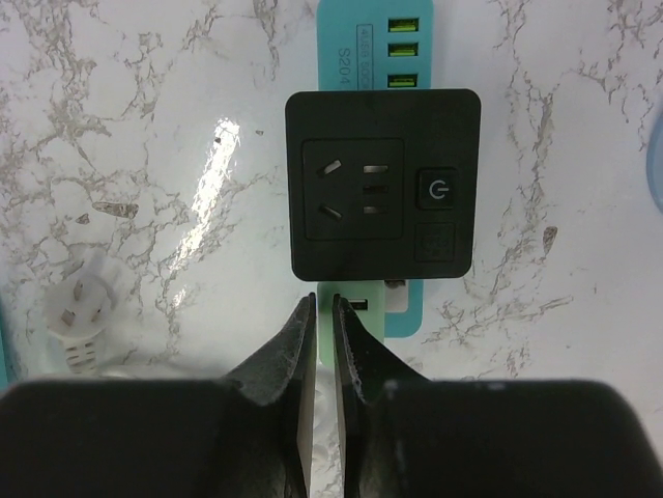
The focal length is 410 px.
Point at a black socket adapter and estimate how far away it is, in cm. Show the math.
Position in the image: (383, 161)
Edge pixels: (382, 91), (385, 279)
Span in pixels = sqrt((385 - 382)^2 + (279 - 91)^2) = 188 px
Real span: about 5.8 cm
Depth = focal length * real span / span in pixels = 410 * 5.8 / 188 = 12.6 cm
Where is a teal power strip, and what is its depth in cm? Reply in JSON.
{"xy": [374, 42], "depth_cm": 16.9}
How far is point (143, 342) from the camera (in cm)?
24.9
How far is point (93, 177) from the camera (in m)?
0.22
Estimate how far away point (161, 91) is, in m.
0.21
